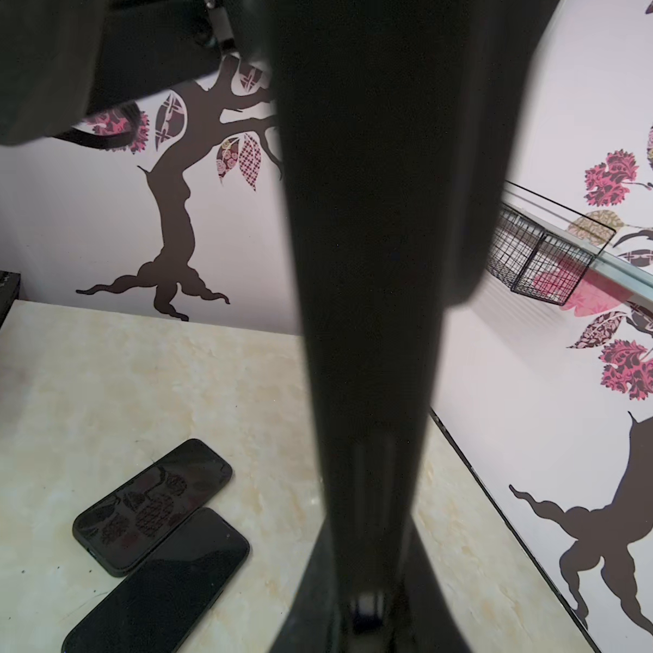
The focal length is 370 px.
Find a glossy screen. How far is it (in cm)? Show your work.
Position in the image: (154, 504)
Endpoints: (131, 478), (176, 528)
Span in pixels = √((176 - 131)² + (528 - 478)²) = 67 px
True span ≈ 7.2 cm
Depth = focal length × true span / span in pixels = 370 × 7.2 / 67 = 39.8 cm
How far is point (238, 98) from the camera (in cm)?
59.9
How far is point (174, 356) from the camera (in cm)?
58.9
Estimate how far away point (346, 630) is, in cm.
6.2
